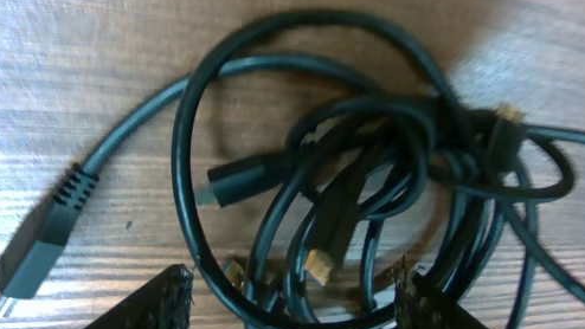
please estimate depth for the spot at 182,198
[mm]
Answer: The spot at 182,198 is at a depth of 124 millimetres.
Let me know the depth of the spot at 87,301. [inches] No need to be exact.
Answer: The spot at 87,301 has a depth from the camera of 6 inches.
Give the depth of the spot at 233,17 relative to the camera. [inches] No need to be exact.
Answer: The camera is separated from the spot at 233,17 by 5 inches.
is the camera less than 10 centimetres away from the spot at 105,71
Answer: no
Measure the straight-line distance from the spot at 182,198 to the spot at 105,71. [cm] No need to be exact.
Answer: The direct distance between the spot at 182,198 and the spot at 105,71 works out to 5 centimetres.
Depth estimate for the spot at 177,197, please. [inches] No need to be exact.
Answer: The estimated depth of the spot at 177,197 from the camera is 5 inches.
